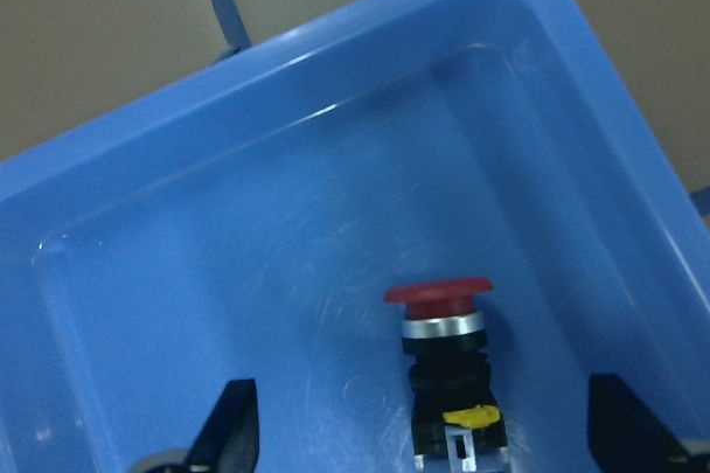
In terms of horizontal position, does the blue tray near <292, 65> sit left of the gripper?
yes
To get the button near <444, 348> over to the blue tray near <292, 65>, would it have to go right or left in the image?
left
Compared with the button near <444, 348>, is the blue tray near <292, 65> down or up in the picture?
up
